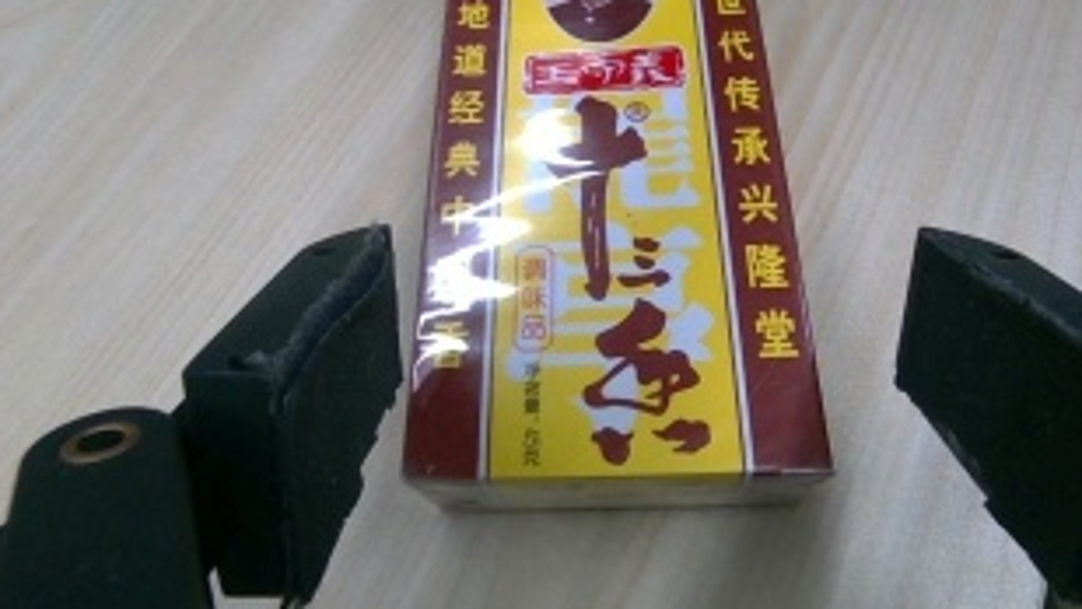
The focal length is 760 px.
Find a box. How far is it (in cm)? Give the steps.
Position in the image: (614, 183)
Edge pixels: (434, 200), (787, 189)
Apparent size = √((787 − 434)² + (200 − 189)²) = 353 px
True size ≈ 5.6 cm
Depth = focal length × true size / apparent size = 760 × 5.6 / 353 = 12.1 cm
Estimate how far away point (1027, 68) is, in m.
0.16
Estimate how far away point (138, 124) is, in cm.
16.6
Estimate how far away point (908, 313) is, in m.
0.10
